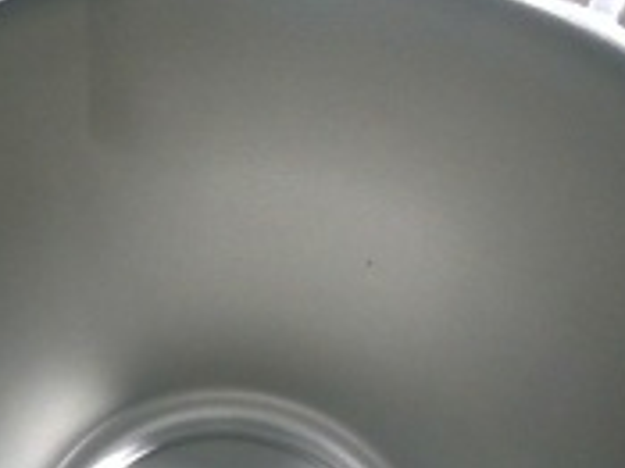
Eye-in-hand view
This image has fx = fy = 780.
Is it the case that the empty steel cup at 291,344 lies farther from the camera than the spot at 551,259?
yes
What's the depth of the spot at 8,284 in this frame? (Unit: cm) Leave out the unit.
10.7
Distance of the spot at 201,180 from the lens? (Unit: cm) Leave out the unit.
12.2
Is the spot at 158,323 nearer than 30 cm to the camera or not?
yes
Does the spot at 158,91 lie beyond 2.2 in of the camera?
yes
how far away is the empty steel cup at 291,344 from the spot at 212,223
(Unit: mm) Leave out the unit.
28
